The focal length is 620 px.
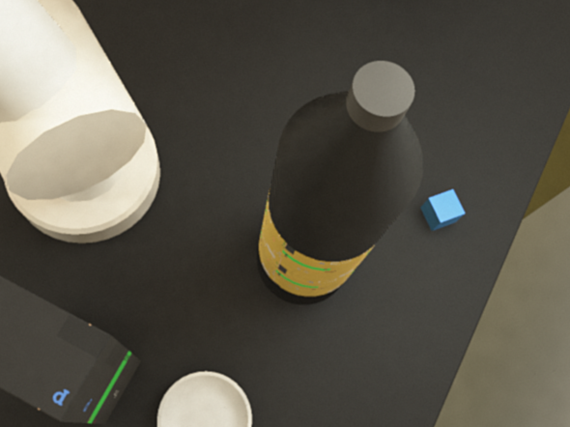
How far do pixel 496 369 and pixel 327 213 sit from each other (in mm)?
699

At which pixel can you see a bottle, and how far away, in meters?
(338,184), 0.341 meters

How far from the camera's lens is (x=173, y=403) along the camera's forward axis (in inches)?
20.81

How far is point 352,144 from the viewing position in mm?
324

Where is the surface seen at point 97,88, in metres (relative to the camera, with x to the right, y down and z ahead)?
(-0.126, -0.084, 0.416)

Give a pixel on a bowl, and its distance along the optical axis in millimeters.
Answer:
[204,420], 531 millimeters

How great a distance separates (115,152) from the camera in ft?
1.530

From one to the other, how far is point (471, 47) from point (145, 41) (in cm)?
35.1

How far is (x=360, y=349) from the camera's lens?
0.570 metres

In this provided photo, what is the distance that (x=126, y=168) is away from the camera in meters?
0.570

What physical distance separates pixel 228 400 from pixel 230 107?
0.955ft

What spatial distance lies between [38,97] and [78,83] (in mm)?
32

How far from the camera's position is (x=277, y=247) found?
0.460 m

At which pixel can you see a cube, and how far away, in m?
(442, 210), 0.596 m

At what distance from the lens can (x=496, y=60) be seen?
690 millimetres

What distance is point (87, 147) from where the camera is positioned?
1.437 feet

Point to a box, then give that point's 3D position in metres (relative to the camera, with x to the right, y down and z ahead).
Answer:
[38,352], at (-0.159, 0.089, 0.390)

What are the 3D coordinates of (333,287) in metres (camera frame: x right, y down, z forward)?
(0.041, 0.063, 0.528)
